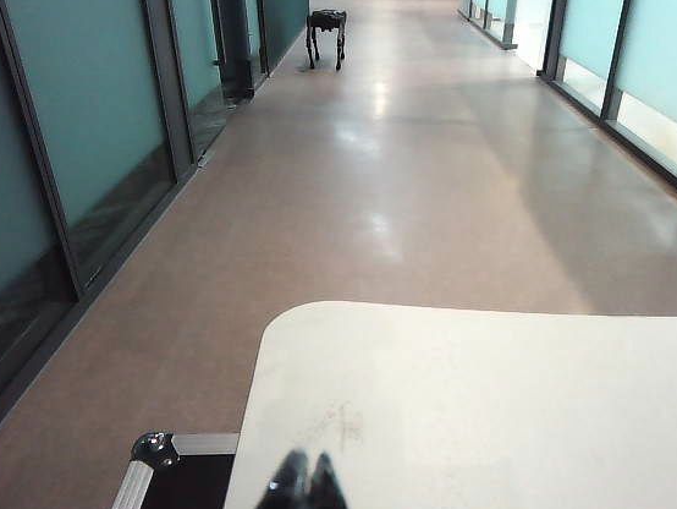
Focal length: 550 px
How far off is the surface at (210, 302) from whoever took this picture? (in feet) Leave out the unit.
=> 6.2
Which would the camera see as farther away: the surface at (429, 14) or the surface at (243, 116)?
=> surface at (429, 14)
What's the depth of the surface at (449, 279) in this frame? (in feet) Leave out the unit.
=> 6.3
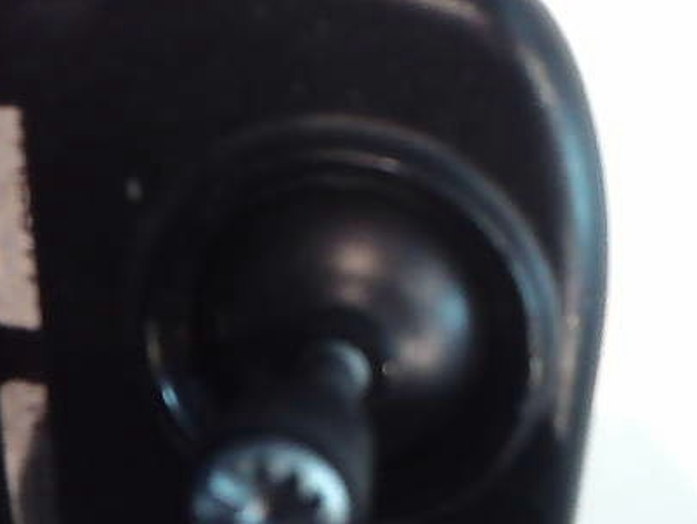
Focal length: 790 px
How far off is the surface at (70, 129) from whoever took this picture? (in feet) Leave out the unit.
=> 0.2
What's the depth of the surface at (645, 33) in this frame? (in feet) Leave out the unit.
=> 0.3
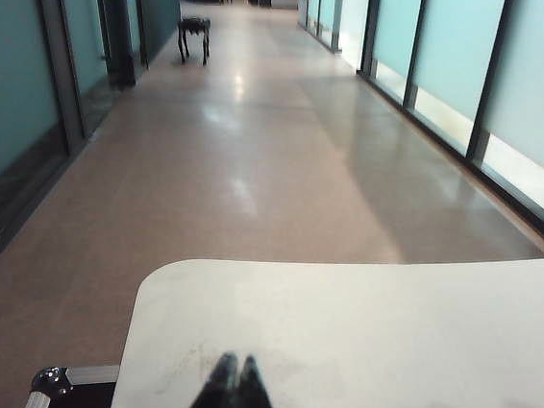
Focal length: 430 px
How far off is the surface at (389, 252) from whoever took this picture? (in feet) Leave out the unit.
=> 5.9
What's the depth of the surface at (534, 269) in this frame? (in feet) Leave out the unit.
=> 1.4
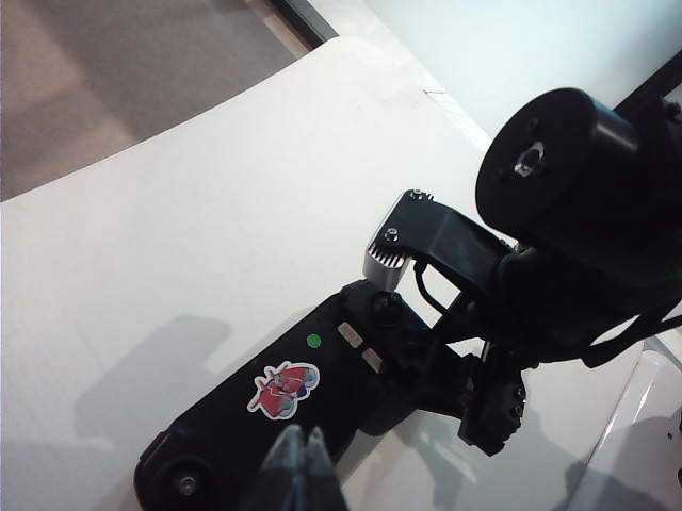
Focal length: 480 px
How far off is the surface at (35, 454) from whoever took this picture? (in feet) Leave out the unit.
=> 0.9
What's the depth of the surface at (162, 249) in this frame? (in feet) Leave out the unit.
=> 1.2
